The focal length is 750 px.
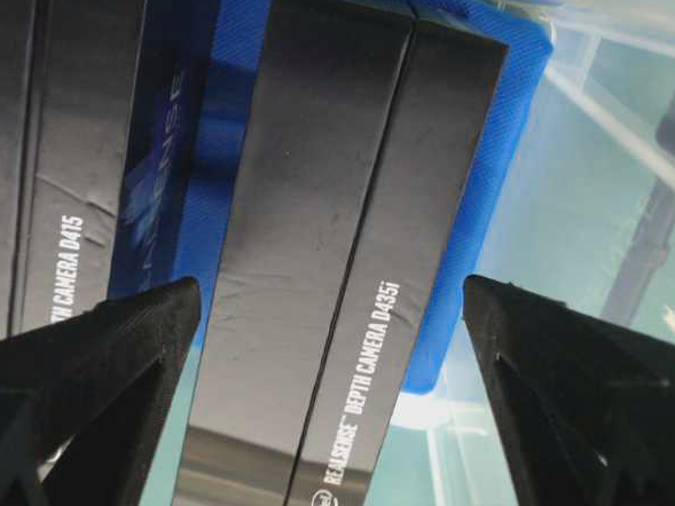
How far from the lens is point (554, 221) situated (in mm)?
214

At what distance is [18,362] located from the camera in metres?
0.102

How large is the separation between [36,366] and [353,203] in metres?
0.087

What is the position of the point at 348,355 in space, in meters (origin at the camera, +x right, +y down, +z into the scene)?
(0.003, 0.025, 0.184)

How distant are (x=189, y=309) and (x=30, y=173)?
0.051 m

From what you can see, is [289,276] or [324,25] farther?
[289,276]

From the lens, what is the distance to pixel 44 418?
0.095m

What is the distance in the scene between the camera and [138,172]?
187mm

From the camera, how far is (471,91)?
15.9 cm

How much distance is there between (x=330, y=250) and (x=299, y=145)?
2.6cm

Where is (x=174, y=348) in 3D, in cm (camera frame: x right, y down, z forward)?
(-3.3, 1.9, 15.1)

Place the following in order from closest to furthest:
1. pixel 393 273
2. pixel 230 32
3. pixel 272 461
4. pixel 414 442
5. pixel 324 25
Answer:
pixel 324 25 → pixel 393 273 → pixel 272 461 → pixel 230 32 → pixel 414 442

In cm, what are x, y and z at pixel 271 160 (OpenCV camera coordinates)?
(-1.5, -2.1, 16.8)

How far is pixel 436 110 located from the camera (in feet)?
0.529

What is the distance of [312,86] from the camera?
16.1cm

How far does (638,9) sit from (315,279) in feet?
0.312

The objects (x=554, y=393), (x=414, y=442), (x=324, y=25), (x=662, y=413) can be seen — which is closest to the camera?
(x=662, y=413)

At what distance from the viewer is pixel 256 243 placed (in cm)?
17.6

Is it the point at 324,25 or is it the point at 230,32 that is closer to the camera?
the point at 324,25

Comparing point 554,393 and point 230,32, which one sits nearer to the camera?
point 554,393

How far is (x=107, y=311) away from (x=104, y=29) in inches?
2.73

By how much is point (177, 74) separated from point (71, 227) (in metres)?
0.055

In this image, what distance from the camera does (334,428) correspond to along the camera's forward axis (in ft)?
0.630
